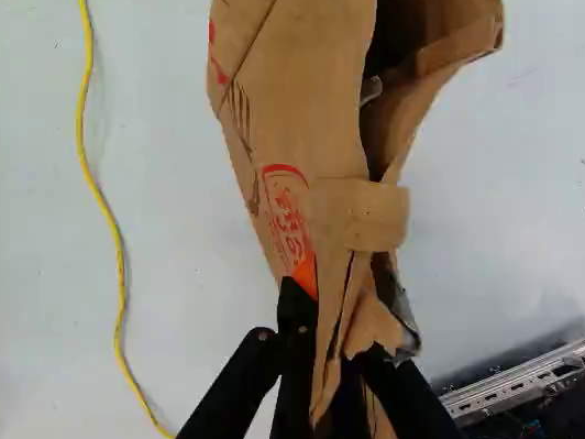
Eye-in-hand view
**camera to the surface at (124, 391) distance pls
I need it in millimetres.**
678

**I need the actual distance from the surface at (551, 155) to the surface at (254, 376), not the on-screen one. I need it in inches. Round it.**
23

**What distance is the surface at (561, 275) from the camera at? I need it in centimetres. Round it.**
45

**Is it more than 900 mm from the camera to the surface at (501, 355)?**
No.

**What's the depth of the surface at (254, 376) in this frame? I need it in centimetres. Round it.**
11

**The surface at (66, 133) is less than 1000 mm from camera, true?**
Yes.

